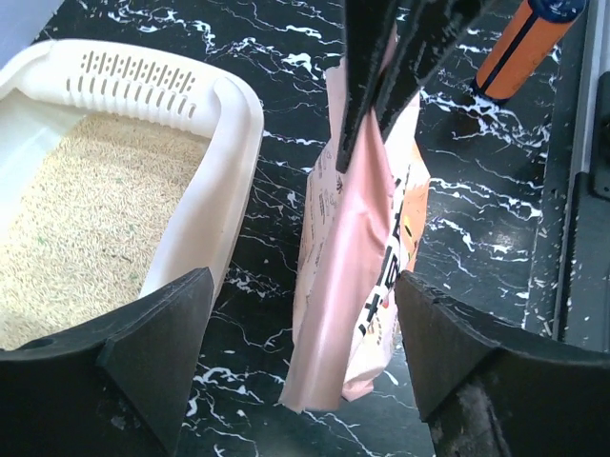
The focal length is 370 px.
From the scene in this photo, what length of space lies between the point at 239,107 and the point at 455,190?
0.894 feet

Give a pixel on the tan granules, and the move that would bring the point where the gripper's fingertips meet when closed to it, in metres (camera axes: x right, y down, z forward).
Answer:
(86,228), offset (-0.233, -0.022, 0.245)

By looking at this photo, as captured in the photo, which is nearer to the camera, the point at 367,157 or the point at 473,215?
the point at 367,157

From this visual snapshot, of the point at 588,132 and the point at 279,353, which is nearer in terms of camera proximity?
the point at 279,353

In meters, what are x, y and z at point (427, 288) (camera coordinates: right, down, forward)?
(0.039, 0.019, 0.121)

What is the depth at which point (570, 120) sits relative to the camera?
50.2 cm

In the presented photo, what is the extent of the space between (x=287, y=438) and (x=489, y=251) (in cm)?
29.9

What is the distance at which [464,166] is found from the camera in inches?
18.25

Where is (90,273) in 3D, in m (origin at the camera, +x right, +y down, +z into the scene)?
(-0.224, 0.043, 0.381)

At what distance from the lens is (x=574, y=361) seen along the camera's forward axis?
6.1 centimetres

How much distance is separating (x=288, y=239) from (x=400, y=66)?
12.49 inches

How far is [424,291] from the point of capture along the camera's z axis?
11.7 centimetres

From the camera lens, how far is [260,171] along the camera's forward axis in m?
0.45

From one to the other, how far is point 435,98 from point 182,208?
14.92 inches

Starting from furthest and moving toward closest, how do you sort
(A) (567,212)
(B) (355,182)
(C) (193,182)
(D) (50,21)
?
(D) (50,21) > (A) (567,212) > (C) (193,182) > (B) (355,182)

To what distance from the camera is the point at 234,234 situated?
0.34 meters

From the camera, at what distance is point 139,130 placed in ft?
1.50

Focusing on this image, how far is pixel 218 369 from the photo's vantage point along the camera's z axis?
14.81 inches

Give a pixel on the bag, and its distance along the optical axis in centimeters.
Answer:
(357,238), 11.7 centimeters
